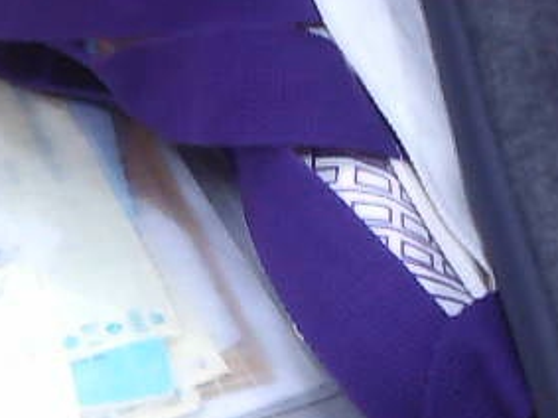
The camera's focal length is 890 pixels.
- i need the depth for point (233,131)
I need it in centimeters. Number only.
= 25.7
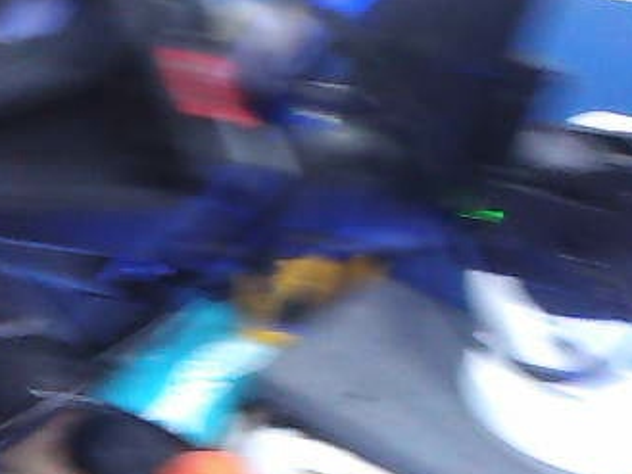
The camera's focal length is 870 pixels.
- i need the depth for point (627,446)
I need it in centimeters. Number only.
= 76.4
